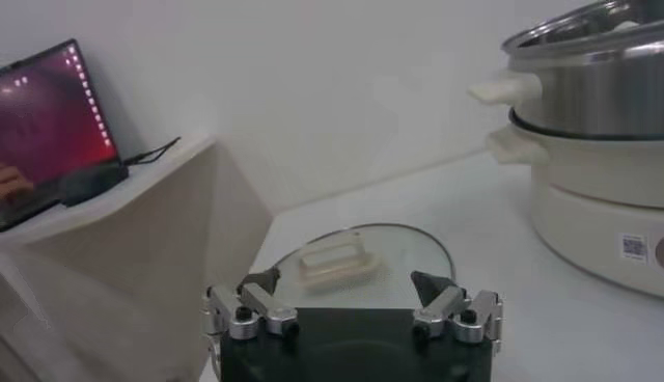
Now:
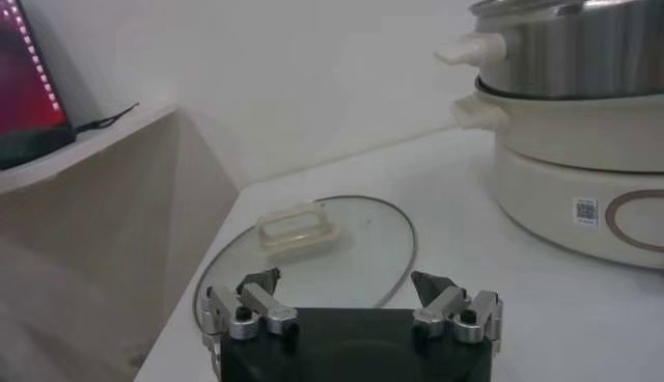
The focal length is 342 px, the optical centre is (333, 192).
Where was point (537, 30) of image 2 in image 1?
[573, 73]
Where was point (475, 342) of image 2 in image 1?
on the gripper
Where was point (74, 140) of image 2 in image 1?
[127, 176]
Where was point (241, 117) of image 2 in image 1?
[275, 147]
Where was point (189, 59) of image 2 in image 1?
[227, 95]
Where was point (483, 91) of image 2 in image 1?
[519, 126]
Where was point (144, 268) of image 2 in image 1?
[182, 291]
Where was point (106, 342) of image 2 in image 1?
[145, 362]
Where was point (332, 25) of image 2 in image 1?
[362, 58]
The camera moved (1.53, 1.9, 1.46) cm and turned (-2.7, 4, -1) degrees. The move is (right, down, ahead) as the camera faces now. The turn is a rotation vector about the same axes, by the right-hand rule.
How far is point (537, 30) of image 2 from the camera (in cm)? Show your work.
Same point in image 1: (573, 73)
Lens distortion: small
With the camera's turn undone = (573, 73) rotated by (2.7, -4, 1) degrees = (545, 64)
Parallax in y = 64 - 30 = 34 px
Pixels from centre = 64 - 192 = -128 px
Depth = (focal length * move down - pixels from centre * move ahead) / parallax = (342 * 1.9 - (-128) * 1.46) / 34 = (649.8 - (-186.88)) / 34 = 836.68 / 34 = 24.6 cm
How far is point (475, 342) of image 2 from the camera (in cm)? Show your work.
Same point in image 1: it moves with the camera, so can't triangulate
Estimated depth ≈ 14.3 cm
